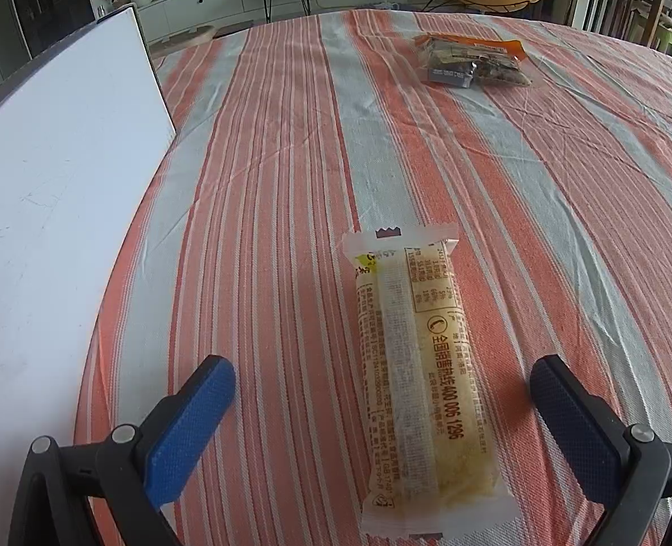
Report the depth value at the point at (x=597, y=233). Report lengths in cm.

13.3

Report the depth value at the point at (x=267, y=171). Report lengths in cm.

17.8

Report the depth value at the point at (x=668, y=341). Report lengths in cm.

9.7

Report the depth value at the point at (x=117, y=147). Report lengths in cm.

15.1

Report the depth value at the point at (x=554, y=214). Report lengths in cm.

14.2

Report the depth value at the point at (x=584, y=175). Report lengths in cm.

15.5

